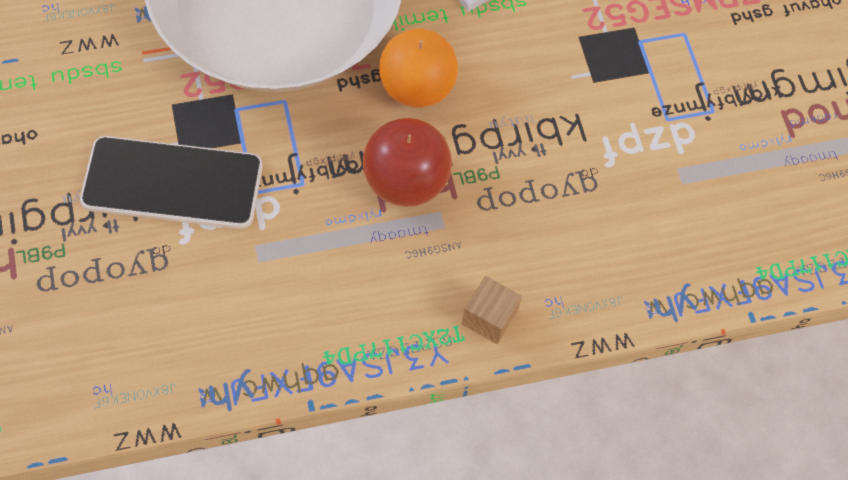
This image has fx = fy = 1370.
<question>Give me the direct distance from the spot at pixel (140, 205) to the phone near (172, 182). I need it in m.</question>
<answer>Approximately 0.04 metres</answer>
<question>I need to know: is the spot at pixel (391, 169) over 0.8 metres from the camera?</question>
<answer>Yes</answer>
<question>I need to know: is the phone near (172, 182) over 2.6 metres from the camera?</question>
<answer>No</answer>
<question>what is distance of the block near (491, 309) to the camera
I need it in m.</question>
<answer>Approximately 1.15 metres</answer>
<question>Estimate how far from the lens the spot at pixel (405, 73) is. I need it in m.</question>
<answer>Approximately 1.22 metres</answer>
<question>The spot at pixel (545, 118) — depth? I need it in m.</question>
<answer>Approximately 1.27 metres</answer>
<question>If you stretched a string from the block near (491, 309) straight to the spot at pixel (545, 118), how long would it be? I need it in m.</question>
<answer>Approximately 0.22 metres</answer>
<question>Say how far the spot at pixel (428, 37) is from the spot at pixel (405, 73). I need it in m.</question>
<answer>Approximately 0.04 metres</answer>
